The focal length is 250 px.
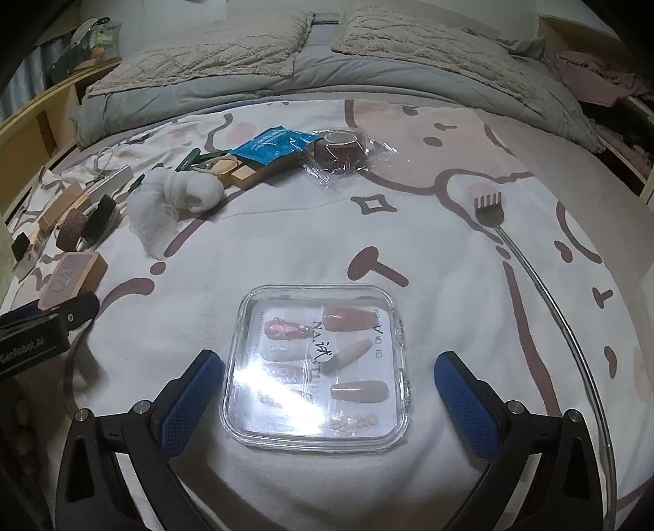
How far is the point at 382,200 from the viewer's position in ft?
0.573

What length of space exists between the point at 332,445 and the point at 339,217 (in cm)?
13.3

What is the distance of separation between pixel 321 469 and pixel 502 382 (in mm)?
89

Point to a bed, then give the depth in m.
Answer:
(408, 228), 0.155 m

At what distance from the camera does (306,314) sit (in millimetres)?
119

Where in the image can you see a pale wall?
(171, 12)

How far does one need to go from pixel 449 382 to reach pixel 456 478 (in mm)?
43

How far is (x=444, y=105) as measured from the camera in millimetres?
444

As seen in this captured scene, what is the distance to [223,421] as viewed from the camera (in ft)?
0.282

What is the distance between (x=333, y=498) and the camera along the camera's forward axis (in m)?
0.068

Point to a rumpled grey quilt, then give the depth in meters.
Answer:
(254, 88), 0.467 meters

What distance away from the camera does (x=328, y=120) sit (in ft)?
0.882

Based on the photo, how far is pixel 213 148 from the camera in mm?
242

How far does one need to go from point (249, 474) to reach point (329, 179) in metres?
0.198

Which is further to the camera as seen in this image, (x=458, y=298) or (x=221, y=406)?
(x=458, y=298)

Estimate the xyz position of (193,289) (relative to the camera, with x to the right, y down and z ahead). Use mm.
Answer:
(-75, 4, 126)

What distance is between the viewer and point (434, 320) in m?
0.115

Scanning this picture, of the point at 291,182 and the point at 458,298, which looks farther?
the point at 291,182

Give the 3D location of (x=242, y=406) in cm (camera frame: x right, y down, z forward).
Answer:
(-3.6, 5.1, 9.1)

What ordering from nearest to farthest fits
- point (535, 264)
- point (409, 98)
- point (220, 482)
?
point (220, 482) → point (535, 264) → point (409, 98)

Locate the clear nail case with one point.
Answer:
(316, 367)
